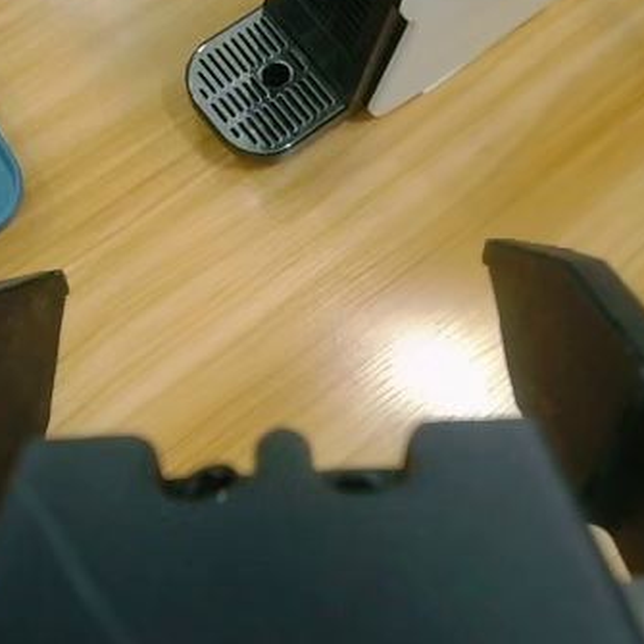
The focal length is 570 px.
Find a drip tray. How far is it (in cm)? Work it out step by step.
Location: (256, 85)
Opposite edges: (216, 36), (298, 140)
Size in the image = √((298 - 216)² + (140 - 36)²) = 132 px
Actual size ≈ 8.2 cm
Distance from the camera = focal length · actual size / size in the image = 570 · 8.2 / 132 = 35.4 cm
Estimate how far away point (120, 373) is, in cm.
32.6
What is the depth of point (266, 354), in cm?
33.8
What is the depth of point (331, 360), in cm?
34.1
